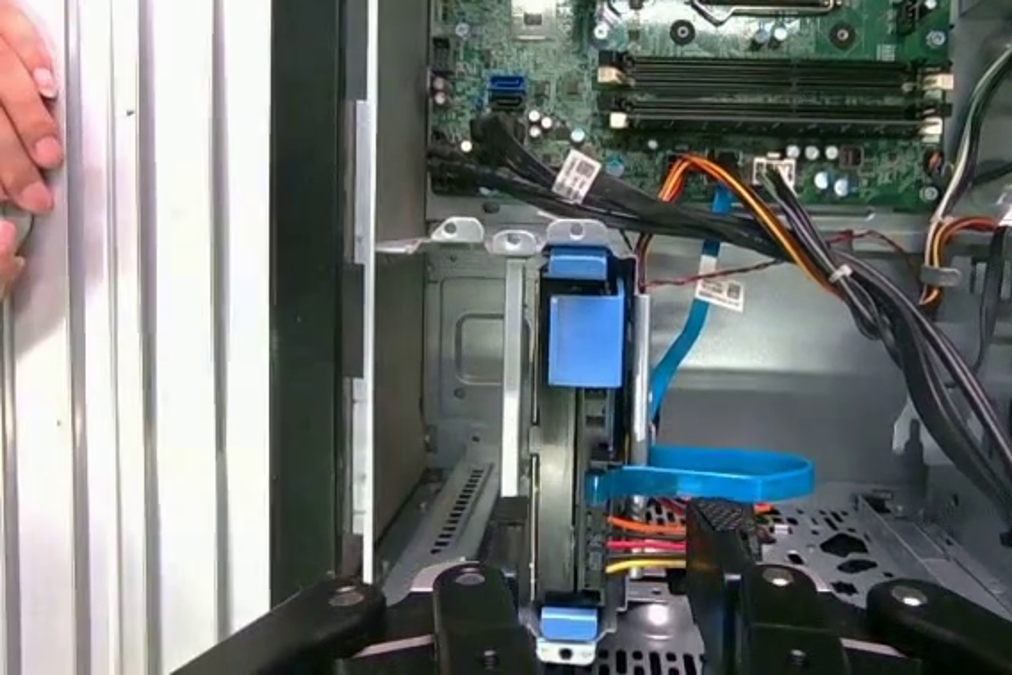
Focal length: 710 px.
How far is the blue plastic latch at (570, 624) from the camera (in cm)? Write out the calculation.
Actual span ≈ 1.7 cm
Edge pixels: (540, 624), (597, 624)
Apparent span = 597 - 540 = 57 px
Distance from the camera = focal length · actual span / apparent span = 710 · 1.7 / 57 = 21.2 cm
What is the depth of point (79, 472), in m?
0.38
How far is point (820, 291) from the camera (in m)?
0.36
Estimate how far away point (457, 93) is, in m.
0.34
